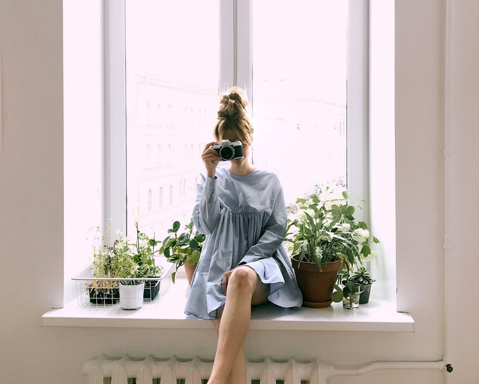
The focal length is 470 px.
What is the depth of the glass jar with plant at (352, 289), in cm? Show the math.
Edges: (352, 273), (353, 309)
Real size ~ 12.8 cm
Size in the image = sqrt((353 - 352)**2 + (309 - 273)**2) = 36 px
Distance from the camera = focal length * real size / size in the image = 470 * 12.8 / 36 = 167.1 cm
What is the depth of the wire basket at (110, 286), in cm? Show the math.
Edges: (72, 282), (174, 267)
Real size ~ 38.0 cm
Size in the image = sqrt((174 - 72)**2 + (282 - 267)**2) = 103 px
Distance from the camera = focal length * real size / size in the image = 470 * 38.0 / 103 = 173.4 cm
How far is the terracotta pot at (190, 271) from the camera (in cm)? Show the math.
Edges: (196, 263), (188, 284)
Real size ~ 8.7 cm
Size in the image = sqrt((196 - 188)**2 + (284 - 263)**2) = 22 px
Distance from the camera = focal length * real size / size in the image = 470 * 8.7 / 22 = 185.9 cm
